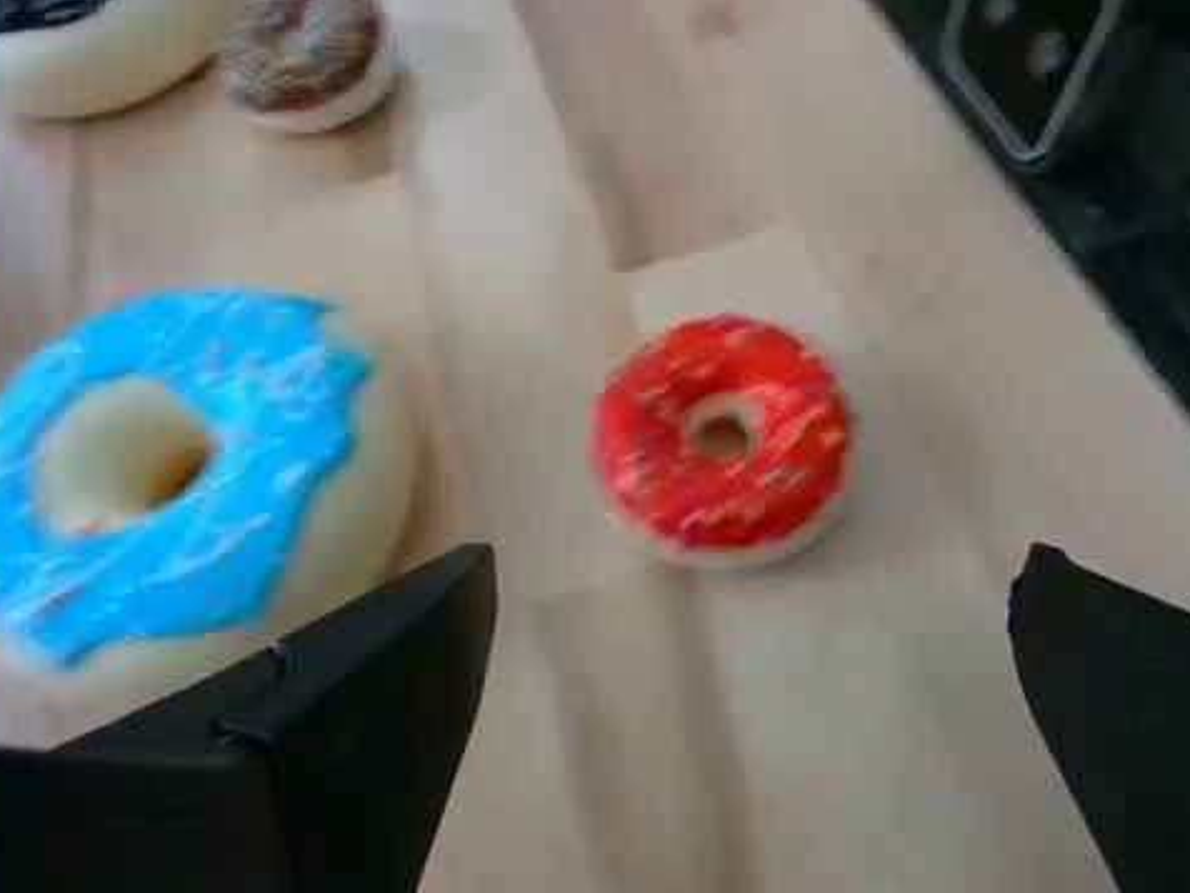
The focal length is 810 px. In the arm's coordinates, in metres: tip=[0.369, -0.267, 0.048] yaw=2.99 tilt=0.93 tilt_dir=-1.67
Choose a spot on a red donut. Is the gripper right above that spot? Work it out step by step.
Red donut: at (731, 504)
Where the gripper would land: (764, 688)
Offset right in the picture ≈ -0.005 m
Offset up in the picture ≈ 0.025 m
Picture right, in the arm's axes = (cos(yaw), sin(yaw)) = (cos(2.99), sin(2.99)) = (-0.989, 0.151)
Picture up, in the arm's axes = (-sin(yaw), cos(yaw)) = (-0.151, -0.989)
Move = offset right × picture right + offset up × picture up = -0.005 × (-0.989, 0.151) + 0.025 × (-0.151, -0.989) = (0.001, -0.025) m
New position = tip + move = (0.369, -0.267) + (0.001, -0.025) = (0.370, -0.292) m
Length of the move = √(0.001² + (-0.025)²) = 0.025 m
Lined up (within 0.02 m)? 0.025 ≥ 0.02, so no
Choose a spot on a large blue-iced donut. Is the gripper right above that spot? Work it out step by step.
Large blue-iced donut: at (238, 471)
Where the gripper would land: (764, 688)
Offset right in the picture ≈ -0.089 m
Offset up in the picture ≈ 0.029 m
Picture right, in the arm's axes = (cos(yaw), sin(yaw)) = (cos(2.99), sin(2.99)) = (-0.989, 0.151)
Picture up, in the arm's axes = (-sin(yaw), cos(yaw)) = (-0.151, -0.989)
Move = offset right × picture right + offset up × picture up = -0.089 × (-0.989, 0.151) + 0.029 × (-0.151, -0.989) = (0.084, -0.042) m
New position = tip + move = (0.369, -0.267) + (0.084, -0.042) = (0.453, -0.309) m
Length of the move = √(0.084² + (-0.042)²) = 0.094 m
Lined up (within 0.02 m)? 0.094 ≥ 0.02, so no
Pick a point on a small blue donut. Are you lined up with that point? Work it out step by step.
Small blue donut: at (171, 576)
Where the gripper would land: (764, 688)
Offset right in the picture ≈ -0.097 m
Offset up in the picture ≈ 0.011 m
Picture right, in the arm's axes = (cos(yaw), sin(yaw)) = (cos(2.99), sin(2.99)) = (-0.989, 0.151)
Picture up, in the arm's axes = (-sin(yaw), cos(yaw)) = (-0.151, -0.989)
Move = offset right × picture right + offset up × picture up = -0.097 × (-0.989, 0.151) + 0.011 × (-0.151, -0.989) = (0.094, -0.026) m
New position = tip + move = (0.369, -0.267) + (0.094, -0.026) = (0.463, -0.293) m
Length of the move = √(0.094² + (-0.026)²) = 0.098 m
Lined up (within 0.02 m)? 0.098 ≥ 0.02, so no
